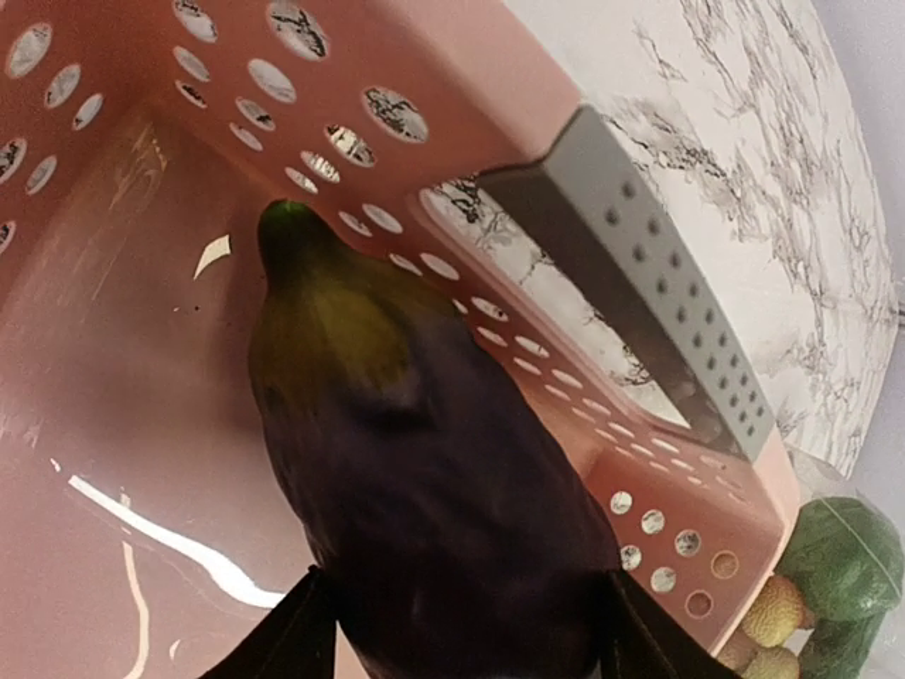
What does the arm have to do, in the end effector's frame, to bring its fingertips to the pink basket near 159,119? 2.8 in to the left, 3.9 in up, 1.5 in forward.
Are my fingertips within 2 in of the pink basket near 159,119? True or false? False.
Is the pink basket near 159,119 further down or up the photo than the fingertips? Up.
